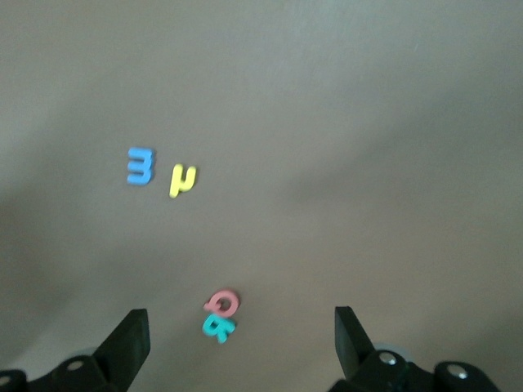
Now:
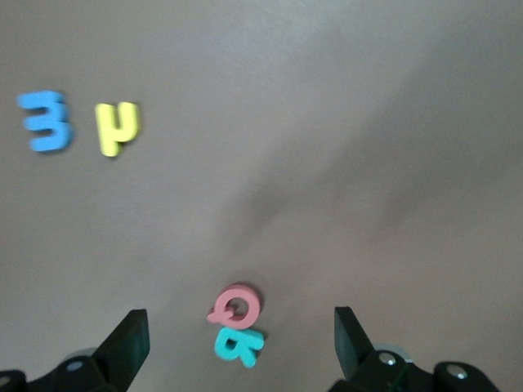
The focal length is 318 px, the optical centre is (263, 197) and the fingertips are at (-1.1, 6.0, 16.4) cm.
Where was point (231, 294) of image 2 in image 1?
[221, 294]
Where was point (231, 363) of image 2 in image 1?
[210, 338]
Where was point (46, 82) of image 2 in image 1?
[147, 141]
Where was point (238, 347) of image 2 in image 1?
[217, 328]
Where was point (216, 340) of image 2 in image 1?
[205, 321]
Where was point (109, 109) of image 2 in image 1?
[181, 170]
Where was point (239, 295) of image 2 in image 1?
[226, 295]
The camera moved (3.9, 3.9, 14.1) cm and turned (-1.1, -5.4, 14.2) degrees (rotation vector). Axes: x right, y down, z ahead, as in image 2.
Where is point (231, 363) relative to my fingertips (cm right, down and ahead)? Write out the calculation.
In image 1: (210, 338)
Lens distortion: small
With the camera's turn undone = (210, 338) rotated by (1.1, 5.4, -14.2) degrees = (275, 335)
Parallax in x = 275 - 231 = 44 px
Pixels from centre = 275 - 263 = 12 px
Depth = (focal length · move right - pixels from centre · move ahead) / parallax = (318 · 3.9 - 12 · 14.1) / 44 = (1240.2 - 169.2) / 44 = 1071 / 44 = 24.3 cm
Right of the camera = (x - centre x) · depth / focal length = (231 - 263) · 24.3 / 318 = -2.4 cm
Down from the camera = (y - centre y) · depth / focal length = (363 - 197) · 24.3 / 318 = 12.7 cm
From the fingertips = (right, down, depth) - fingertips = (-2.4, 12.7, 24.3) - (-1.1, 6.0, 16.4) = (-1.3, 6.7, 7.9) cm
Between the fingers? no
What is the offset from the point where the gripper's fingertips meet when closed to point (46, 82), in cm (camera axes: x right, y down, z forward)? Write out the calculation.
In image 1: (147, 141)
Lens distortion: small
With the camera's turn undone = (147, 141) rotated by (1.1, 5.4, -14.2) degrees = (169, 162)
Parallax in x = 169 - 46 = 123 px
Pixels from centre = 169 - 263 = -94 px
Depth = (focal length · move right - pixels from centre · move ahead) / parallax = (318 · 3.9 - (-94) · 14.1) / 123 = (1240.2 - (-1325.4)) / 123 = 2565.6 / 123 = 20.9 cm
Right of the camera ≈ -14.4 cm
Down from the camera ≈ -7.7 cm
From the fingertips = (right, down, depth) - fingertips = (-14.4, -7.7, 20.9) - (-1.1, 6.0, 16.4) = (-13.3, -13.7, 4.5) cm
Between the fingers? no
